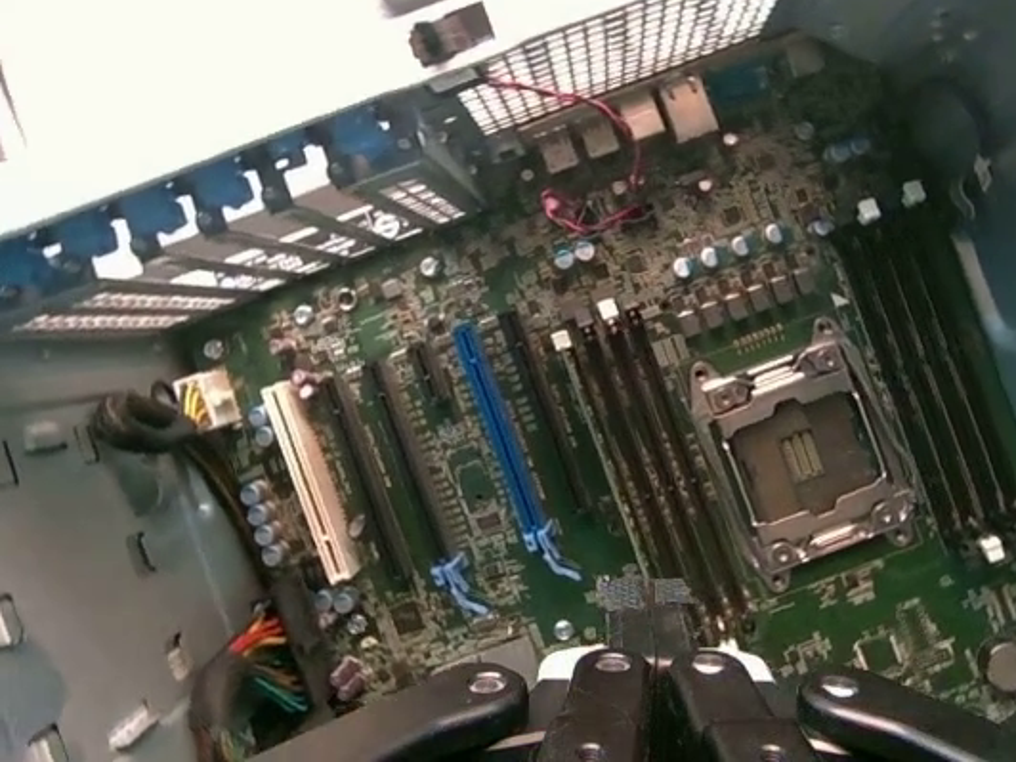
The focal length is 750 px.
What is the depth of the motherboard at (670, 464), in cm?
32.2
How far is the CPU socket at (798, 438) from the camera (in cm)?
31.9
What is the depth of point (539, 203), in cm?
32.5
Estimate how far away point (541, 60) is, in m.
0.231
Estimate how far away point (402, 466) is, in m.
0.317
